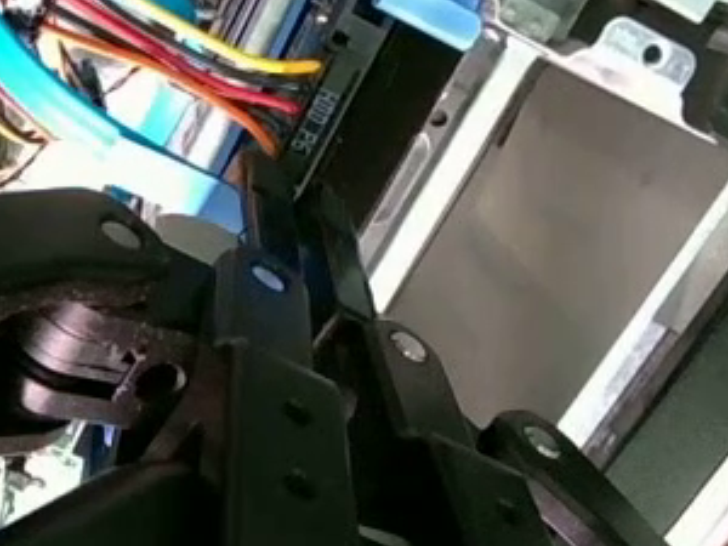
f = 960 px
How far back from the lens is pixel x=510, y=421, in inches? It's 4.9 in away.
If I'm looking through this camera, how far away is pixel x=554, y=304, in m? Close to 0.243 m.
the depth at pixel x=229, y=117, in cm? Roughly 16.1 cm.
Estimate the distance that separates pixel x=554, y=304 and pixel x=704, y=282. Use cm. They're about 7.5 cm apart.
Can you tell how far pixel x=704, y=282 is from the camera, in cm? 16.8 cm.
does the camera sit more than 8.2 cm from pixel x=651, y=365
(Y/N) Y
